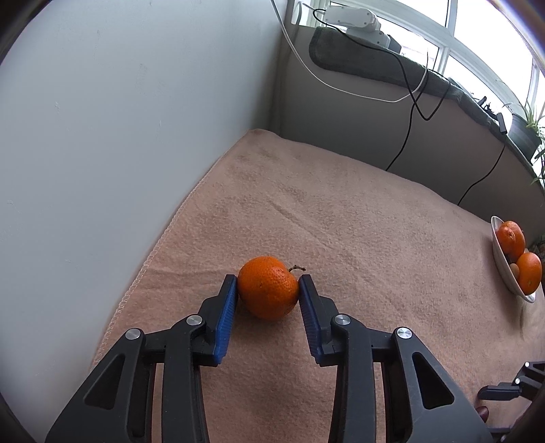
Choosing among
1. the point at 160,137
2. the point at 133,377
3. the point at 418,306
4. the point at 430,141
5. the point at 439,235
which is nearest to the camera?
the point at 133,377

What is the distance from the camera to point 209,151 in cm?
18.1

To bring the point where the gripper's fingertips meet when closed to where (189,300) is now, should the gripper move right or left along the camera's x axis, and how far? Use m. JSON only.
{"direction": "left", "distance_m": 0.047}

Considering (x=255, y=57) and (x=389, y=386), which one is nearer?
(x=389, y=386)

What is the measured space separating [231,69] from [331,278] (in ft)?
0.66

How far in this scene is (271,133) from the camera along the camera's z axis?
10.80 inches

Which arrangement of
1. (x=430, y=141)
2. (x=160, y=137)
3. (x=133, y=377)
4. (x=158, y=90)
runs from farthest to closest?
(x=430, y=141) > (x=160, y=137) > (x=158, y=90) > (x=133, y=377)

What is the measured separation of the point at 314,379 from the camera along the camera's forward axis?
92 millimetres

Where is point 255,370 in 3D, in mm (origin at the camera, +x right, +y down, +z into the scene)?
(-7, 77, 93)

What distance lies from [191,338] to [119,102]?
105 mm

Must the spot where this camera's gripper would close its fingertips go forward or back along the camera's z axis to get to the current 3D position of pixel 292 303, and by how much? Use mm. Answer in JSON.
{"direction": "back", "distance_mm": 24}

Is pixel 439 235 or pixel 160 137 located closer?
pixel 160 137

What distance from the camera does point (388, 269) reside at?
0.491ft

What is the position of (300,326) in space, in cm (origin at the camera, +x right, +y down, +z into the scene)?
(1.9, 6.0, 11.5)

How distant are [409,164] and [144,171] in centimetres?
46.2

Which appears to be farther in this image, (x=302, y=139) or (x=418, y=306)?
(x=302, y=139)

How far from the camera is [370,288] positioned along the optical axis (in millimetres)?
137

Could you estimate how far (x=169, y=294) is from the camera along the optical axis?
0.11 m

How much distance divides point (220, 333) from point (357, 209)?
0.561ft

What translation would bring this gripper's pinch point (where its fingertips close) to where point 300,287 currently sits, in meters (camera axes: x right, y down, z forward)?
(0.017, -0.002, -0.020)

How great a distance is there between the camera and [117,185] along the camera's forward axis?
0.271 feet

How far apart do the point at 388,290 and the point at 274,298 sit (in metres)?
0.10

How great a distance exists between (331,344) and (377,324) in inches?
2.88

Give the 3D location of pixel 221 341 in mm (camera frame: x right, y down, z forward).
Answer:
(-19, 45, 72)

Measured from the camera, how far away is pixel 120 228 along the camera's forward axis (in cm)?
9.2

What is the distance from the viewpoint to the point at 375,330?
7.0 centimetres

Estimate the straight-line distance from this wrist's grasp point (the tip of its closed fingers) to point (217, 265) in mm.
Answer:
35
